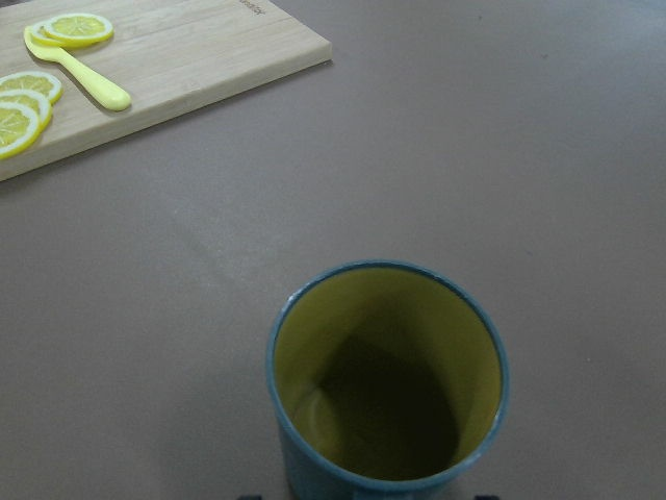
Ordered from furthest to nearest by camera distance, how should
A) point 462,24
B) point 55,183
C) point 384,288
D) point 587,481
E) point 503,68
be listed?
point 462,24 > point 503,68 > point 55,183 > point 587,481 > point 384,288

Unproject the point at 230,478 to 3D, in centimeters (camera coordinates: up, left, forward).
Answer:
(-10.6, 4.8, 22.7)

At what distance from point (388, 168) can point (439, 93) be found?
0.398ft

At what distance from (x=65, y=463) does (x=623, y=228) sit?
0.373m

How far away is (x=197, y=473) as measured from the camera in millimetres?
228

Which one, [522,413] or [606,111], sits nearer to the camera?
[522,413]

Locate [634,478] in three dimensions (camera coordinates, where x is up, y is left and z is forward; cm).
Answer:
(-11.0, -14.7, 23.5)

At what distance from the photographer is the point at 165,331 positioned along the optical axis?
10.82 inches

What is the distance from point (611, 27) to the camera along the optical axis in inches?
21.63

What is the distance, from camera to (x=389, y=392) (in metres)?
0.238

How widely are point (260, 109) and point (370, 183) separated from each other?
127 mm

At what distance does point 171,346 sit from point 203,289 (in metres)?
0.041

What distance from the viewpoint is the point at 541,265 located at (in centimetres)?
31.9

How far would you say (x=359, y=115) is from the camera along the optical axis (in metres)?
0.418

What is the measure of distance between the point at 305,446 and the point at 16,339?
20.7 cm

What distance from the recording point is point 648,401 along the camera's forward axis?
0.261 m

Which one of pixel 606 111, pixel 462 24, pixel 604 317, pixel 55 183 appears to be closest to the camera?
pixel 604 317

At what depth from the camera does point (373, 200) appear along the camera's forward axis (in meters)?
0.351

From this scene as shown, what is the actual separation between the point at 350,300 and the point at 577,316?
0.561 feet

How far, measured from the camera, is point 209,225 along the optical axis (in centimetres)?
32.8

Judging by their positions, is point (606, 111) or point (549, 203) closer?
point (549, 203)

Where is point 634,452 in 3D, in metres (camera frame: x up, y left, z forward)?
(-0.101, -0.152, 0.243)

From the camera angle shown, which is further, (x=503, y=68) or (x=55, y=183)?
(x=503, y=68)
